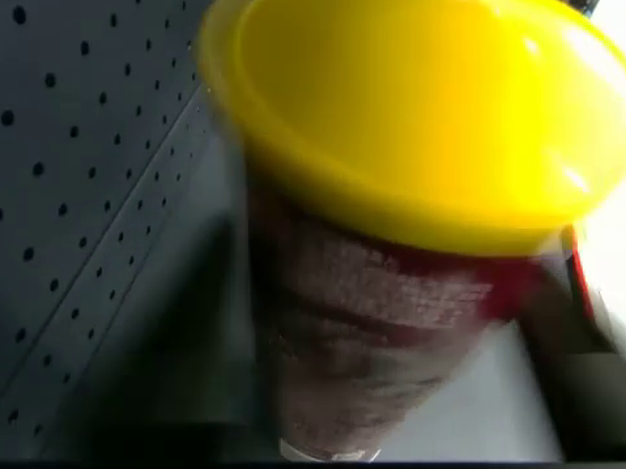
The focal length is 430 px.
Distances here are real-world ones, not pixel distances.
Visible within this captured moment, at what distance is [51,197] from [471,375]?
23.6cm

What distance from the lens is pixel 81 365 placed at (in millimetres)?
230

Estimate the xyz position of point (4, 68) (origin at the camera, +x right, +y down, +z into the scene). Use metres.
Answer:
(-0.111, -0.060, 0.161)

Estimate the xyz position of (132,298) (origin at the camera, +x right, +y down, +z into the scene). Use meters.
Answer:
(-0.111, 0.040, 0.268)

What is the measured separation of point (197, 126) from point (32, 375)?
212 millimetres

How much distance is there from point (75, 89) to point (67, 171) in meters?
0.037

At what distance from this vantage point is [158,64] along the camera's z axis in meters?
0.270

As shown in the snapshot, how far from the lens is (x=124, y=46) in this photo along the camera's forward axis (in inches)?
9.12

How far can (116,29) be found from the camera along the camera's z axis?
0.223 m

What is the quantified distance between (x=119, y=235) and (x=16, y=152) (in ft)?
0.289

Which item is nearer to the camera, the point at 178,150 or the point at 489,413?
the point at 489,413

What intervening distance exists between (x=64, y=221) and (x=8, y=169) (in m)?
0.040

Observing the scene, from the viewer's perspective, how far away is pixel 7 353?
0.593 ft

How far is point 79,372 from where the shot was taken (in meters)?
0.229

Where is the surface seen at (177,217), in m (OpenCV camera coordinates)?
(-0.098, -0.011, 0.315)

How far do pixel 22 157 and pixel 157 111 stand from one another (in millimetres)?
113

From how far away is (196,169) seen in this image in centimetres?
34.8

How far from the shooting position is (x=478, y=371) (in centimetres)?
24.8

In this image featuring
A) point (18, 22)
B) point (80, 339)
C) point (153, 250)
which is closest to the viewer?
point (18, 22)

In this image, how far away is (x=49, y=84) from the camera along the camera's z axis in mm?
186

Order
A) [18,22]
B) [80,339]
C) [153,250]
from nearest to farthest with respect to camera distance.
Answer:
[18,22] < [80,339] < [153,250]

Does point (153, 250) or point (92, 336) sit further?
point (153, 250)

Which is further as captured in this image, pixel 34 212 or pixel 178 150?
pixel 178 150
